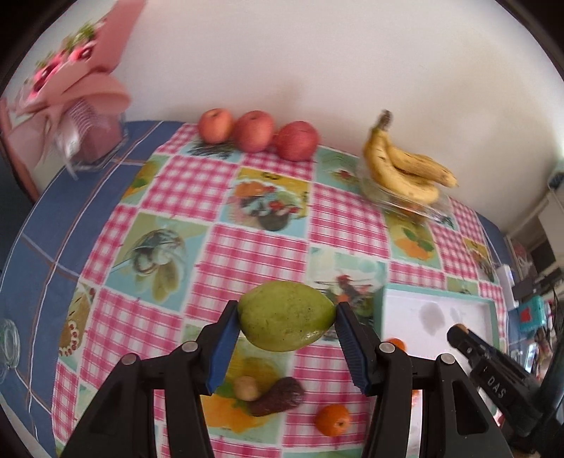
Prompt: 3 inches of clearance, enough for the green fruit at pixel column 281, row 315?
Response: yes

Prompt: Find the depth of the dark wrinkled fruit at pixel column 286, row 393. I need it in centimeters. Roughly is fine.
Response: approx. 16 centimeters

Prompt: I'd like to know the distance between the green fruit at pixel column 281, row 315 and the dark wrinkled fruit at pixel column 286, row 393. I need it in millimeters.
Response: approx. 120 millimeters

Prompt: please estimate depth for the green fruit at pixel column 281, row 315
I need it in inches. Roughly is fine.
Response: approx. 4 inches

